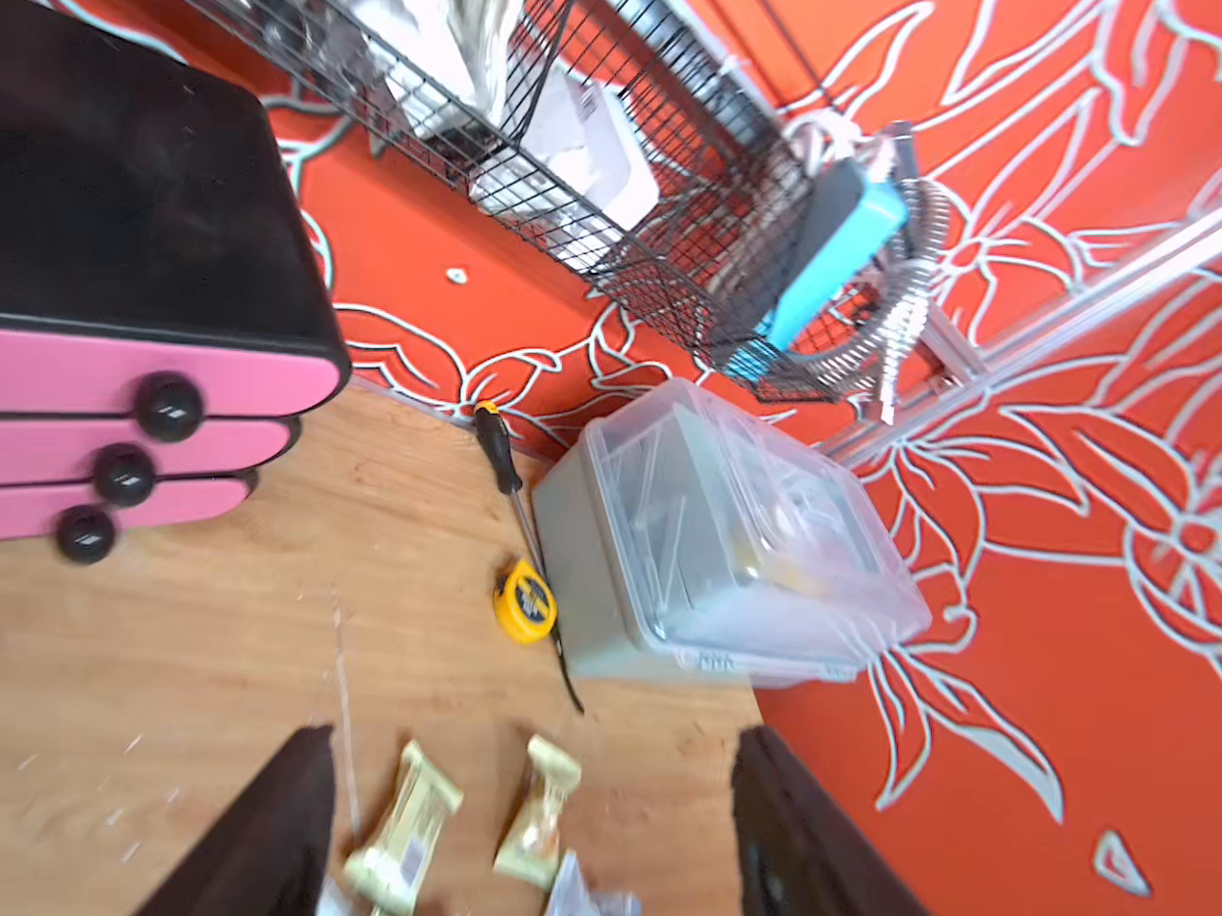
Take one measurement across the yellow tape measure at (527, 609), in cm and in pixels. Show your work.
True size ≈ 6.2 cm
Edges: (504, 575), (545, 636)
Size in the image = √((545 − 504)² + (636 − 575)²) = 73 px
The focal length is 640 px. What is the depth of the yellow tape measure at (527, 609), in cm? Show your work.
Depth = focal length × true size / size in the image = 640 × 6.2 / 73 = 54.4 cm
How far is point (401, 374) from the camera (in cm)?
61.5
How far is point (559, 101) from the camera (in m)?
0.358
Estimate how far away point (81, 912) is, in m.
0.291
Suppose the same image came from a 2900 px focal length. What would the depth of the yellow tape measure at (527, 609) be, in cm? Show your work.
Depth = focal length × true size / size in the image = 2900 × 6.2 / 73 = 246.3 cm
